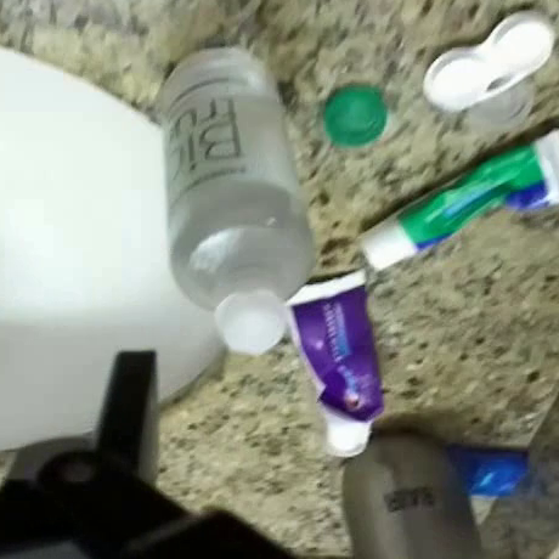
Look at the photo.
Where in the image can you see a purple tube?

column 342, row 344

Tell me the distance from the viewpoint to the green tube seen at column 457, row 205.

18.4 inches

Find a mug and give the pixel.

No mug in view, so I can't say.

